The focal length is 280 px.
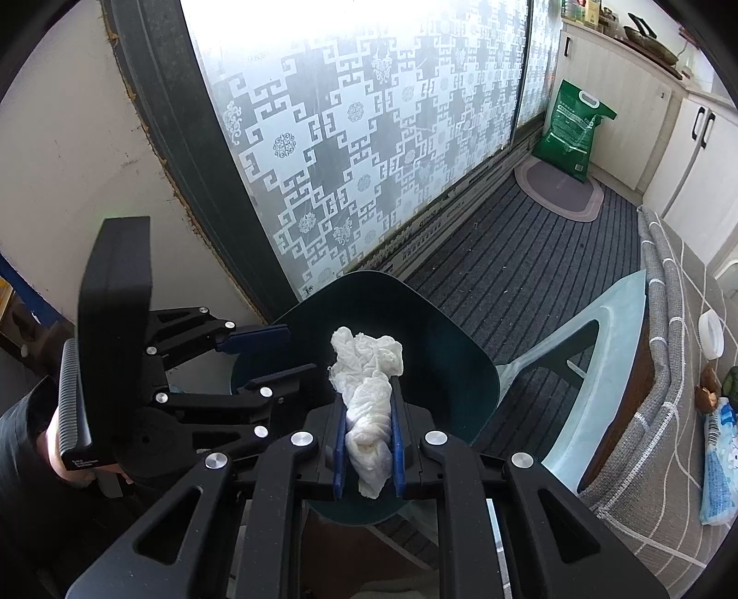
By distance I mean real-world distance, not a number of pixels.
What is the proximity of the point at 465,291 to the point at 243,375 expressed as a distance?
52.1 centimetres

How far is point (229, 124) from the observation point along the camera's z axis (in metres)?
0.194

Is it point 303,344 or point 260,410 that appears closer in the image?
point 260,410

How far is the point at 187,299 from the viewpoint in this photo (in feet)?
0.744

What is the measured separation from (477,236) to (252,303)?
0.627 meters

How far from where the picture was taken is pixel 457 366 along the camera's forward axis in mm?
313

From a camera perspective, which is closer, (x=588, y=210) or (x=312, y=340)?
(x=312, y=340)

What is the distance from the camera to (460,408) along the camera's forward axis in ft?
1.109

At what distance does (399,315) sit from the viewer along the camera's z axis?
0.350 metres

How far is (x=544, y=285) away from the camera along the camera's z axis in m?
0.626

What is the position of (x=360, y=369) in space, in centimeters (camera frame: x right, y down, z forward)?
(-0.3, 2.7, 12.8)

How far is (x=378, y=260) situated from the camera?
55.1cm

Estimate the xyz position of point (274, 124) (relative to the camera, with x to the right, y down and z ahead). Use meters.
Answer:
(-0.095, -0.188, 0.228)

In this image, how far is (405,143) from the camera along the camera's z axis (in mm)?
396

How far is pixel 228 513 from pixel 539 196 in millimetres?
1101

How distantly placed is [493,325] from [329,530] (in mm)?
607

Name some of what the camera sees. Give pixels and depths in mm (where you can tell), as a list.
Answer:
- dark teal plastic bin (461, 369): 308 mm
- crumpled white tissue wad (369, 383)

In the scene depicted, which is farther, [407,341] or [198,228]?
[407,341]
